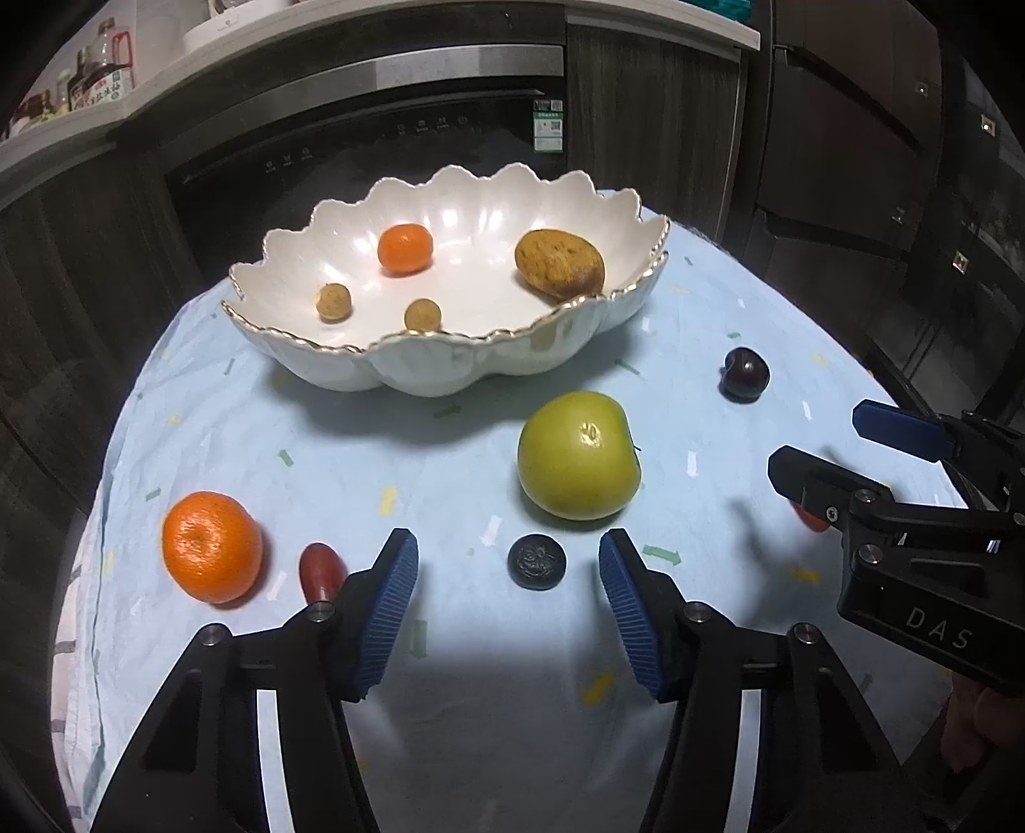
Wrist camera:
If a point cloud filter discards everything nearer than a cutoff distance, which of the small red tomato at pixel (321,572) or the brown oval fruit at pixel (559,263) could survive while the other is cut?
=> the brown oval fruit
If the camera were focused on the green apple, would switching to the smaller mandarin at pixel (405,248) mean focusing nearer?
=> no
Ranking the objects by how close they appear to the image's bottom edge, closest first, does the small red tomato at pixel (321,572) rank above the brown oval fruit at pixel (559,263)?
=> yes
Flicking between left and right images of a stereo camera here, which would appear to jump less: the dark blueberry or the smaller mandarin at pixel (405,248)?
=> the smaller mandarin
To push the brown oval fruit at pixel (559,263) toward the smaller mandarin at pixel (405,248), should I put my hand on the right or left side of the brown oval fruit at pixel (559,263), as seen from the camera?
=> right
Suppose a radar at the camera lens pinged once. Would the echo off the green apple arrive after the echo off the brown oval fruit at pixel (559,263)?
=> no
